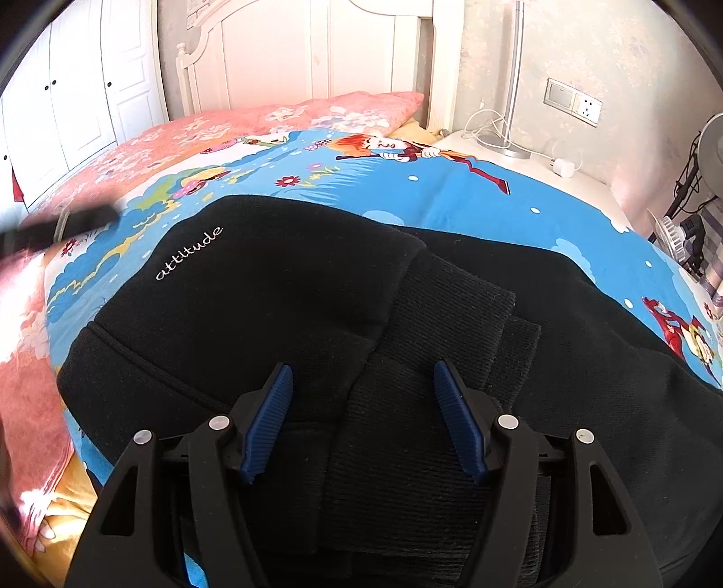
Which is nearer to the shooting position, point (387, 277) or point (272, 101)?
point (387, 277)

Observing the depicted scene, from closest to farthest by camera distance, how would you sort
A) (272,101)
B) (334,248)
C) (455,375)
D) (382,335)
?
1. (455,375)
2. (382,335)
3. (334,248)
4. (272,101)

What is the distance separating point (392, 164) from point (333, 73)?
69.8cm

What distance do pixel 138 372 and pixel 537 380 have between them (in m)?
0.21

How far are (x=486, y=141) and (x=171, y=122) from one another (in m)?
1.53

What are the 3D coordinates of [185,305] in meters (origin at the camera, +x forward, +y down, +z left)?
(0.132, 0.003, 0.100)

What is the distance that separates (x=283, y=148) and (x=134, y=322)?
1.506ft

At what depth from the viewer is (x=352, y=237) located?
0.478ft

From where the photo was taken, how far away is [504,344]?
0.13 metres

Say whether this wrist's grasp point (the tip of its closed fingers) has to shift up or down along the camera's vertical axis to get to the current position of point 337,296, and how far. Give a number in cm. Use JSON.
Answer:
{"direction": "up", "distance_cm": 3.8}

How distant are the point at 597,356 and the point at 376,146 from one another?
1.395 ft

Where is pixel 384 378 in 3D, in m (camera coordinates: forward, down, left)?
(0.111, 0.032, -0.008)

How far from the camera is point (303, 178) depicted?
1.071 ft

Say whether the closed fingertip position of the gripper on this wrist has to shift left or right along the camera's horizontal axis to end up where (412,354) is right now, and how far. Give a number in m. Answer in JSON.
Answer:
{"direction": "right", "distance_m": 0.020}

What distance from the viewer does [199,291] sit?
139 millimetres

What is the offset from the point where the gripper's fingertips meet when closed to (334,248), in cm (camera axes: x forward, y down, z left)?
(1.5, -6.4, 1.7)

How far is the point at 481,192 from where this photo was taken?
1.004ft

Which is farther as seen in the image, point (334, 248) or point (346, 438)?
point (334, 248)

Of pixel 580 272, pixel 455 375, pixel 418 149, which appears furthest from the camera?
pixel 418 149

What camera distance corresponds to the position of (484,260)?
0.17 metres

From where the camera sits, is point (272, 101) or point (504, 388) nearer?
point (504, 388)

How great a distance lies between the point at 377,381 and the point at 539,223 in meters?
0.28

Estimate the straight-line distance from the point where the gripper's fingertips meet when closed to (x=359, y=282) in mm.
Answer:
46

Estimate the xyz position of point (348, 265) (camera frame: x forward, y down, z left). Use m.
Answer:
(0.137, -0.017, 0.008)

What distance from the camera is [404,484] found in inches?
3.44

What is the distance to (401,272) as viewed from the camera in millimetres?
131

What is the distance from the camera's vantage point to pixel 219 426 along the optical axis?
0.217 ft
